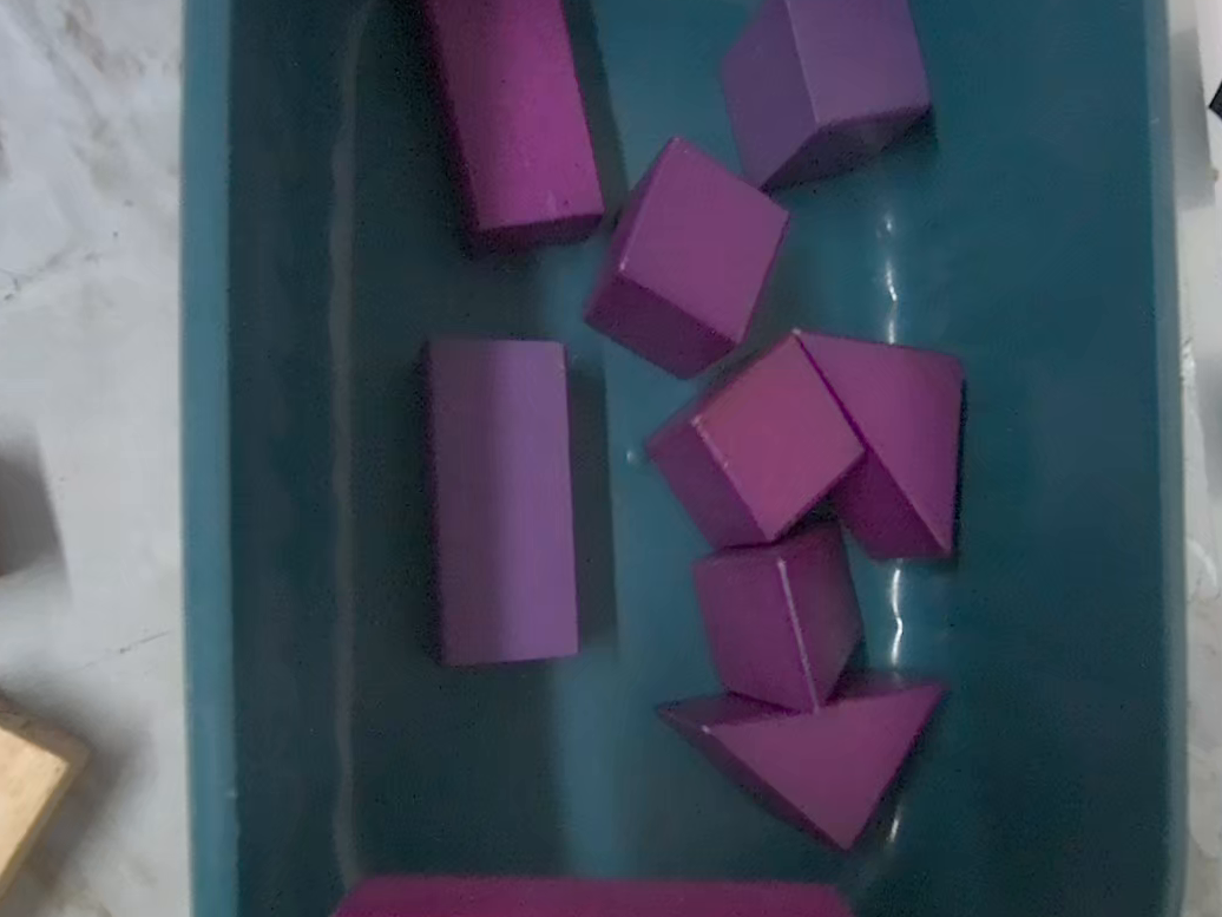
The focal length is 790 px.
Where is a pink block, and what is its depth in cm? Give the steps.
Pixel: (756, 446)
Endpoints: (716, 389), (804, 514)
Apparent size = sqrt((804 - 716)^2 + (514 - 389)^2) = 153 px
True size ≈ 3.0 cm
Depth = focal length * true size / apparent size = 790 * 3.0 / 153 = 15.5 cm
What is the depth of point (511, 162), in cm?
16.0
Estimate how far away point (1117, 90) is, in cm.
14.9
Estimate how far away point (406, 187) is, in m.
0.167
